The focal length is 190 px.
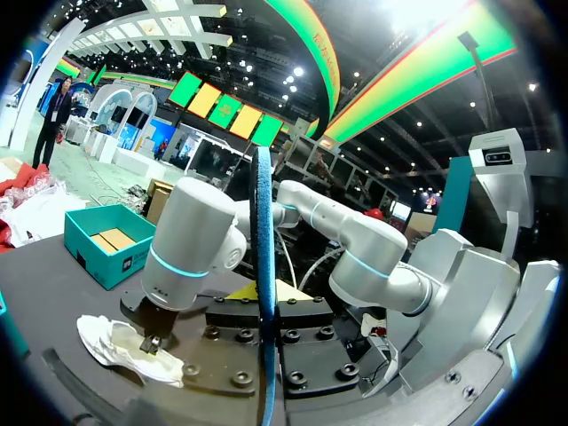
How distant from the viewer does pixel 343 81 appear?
13.903 ft

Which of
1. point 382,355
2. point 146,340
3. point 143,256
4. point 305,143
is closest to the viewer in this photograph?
point 146,340

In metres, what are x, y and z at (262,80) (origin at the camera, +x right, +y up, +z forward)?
(-0.538, 4.642, 5.415)

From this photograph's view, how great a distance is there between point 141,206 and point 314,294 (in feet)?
11.211

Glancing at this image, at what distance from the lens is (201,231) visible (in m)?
0.217

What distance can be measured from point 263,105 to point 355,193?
226.58 inches

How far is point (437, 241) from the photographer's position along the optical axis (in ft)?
1.281

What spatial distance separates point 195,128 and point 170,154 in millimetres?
1341

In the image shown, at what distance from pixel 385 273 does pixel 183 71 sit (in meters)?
8.513

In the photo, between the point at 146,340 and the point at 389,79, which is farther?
the point at 389,79

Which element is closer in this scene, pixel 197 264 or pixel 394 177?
pixel 197 264

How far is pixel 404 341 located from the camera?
33.9 centimetres

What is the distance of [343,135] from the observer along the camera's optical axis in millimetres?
5851

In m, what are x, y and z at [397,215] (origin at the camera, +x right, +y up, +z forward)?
(4.784, -0.113, 6.440)

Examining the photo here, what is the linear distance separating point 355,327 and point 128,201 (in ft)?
14.512

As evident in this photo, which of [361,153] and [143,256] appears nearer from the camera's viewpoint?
[143,256]

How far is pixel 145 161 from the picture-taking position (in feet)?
14.337

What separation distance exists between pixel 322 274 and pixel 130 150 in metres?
6.562

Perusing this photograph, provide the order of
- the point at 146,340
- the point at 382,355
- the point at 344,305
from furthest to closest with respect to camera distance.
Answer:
the point at 344,305 > the point at 382,355 > the point at 146,340

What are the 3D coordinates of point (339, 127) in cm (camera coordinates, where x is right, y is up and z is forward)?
(204.6, 281.4, 553.8)

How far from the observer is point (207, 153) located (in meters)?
5.983

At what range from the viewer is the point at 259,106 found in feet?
20.923

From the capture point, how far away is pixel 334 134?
6.016 metres
